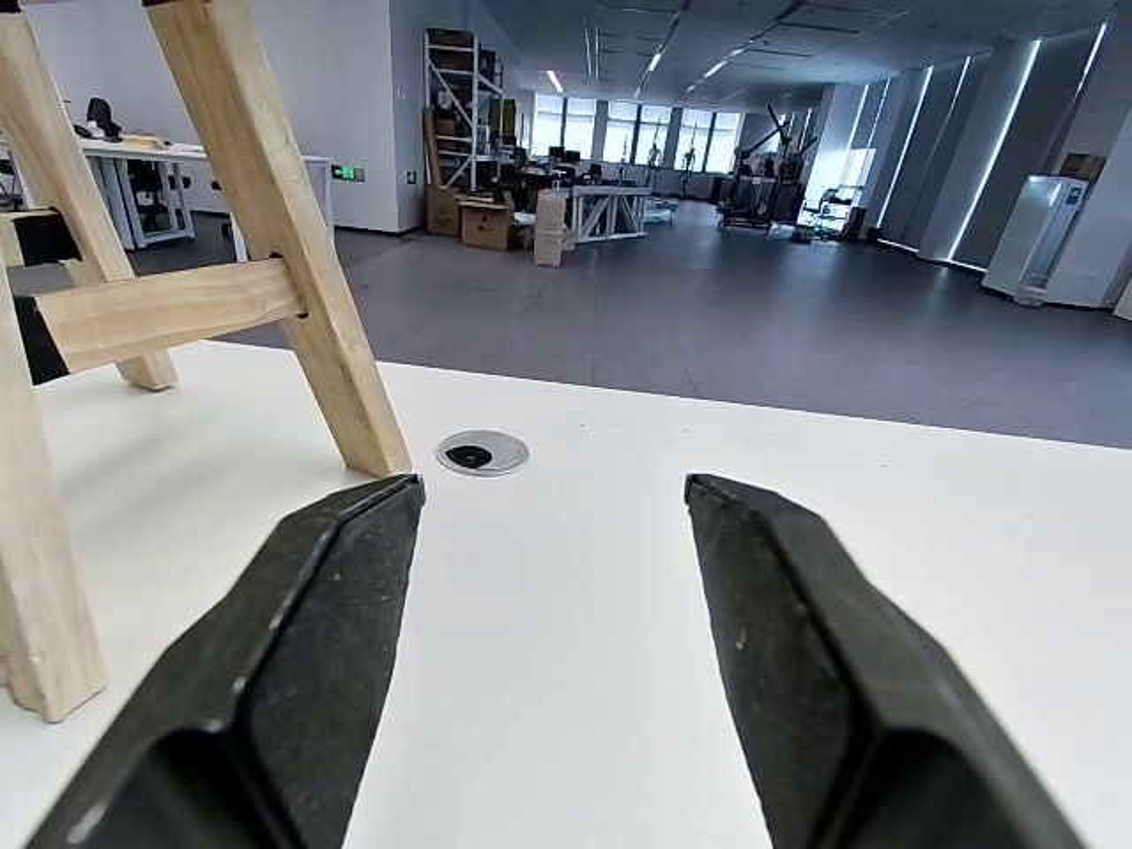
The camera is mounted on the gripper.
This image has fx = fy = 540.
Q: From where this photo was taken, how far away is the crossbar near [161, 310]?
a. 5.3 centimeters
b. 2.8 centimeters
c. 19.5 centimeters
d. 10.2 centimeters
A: c. 19.5 centimeters
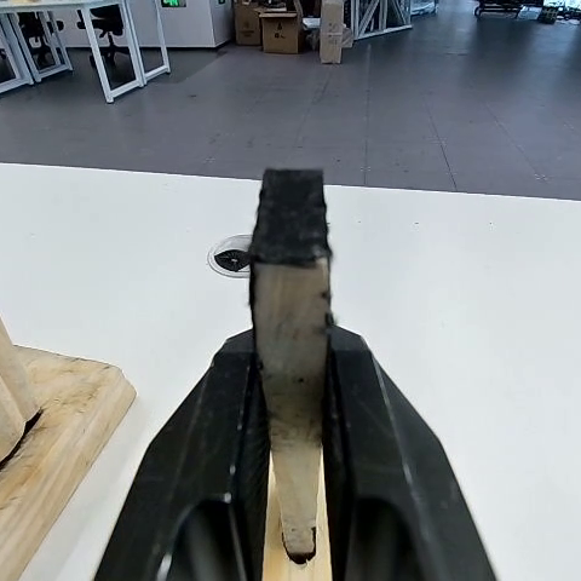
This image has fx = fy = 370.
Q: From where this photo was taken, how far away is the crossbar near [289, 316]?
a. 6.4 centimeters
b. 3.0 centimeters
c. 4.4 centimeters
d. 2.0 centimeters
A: a. 6.4 centimeters
